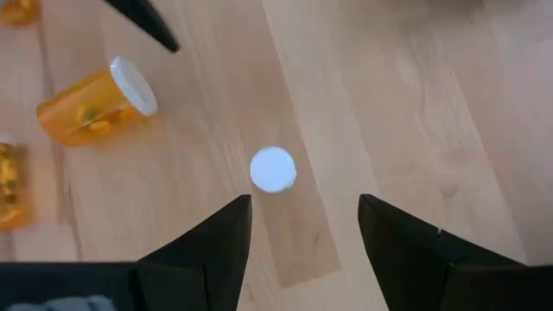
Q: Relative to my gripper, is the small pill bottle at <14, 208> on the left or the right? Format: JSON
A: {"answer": "left"}
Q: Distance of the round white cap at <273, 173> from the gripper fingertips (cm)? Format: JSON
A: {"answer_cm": 5.3}
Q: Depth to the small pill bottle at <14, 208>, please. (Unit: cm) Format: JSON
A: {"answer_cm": 20.8}
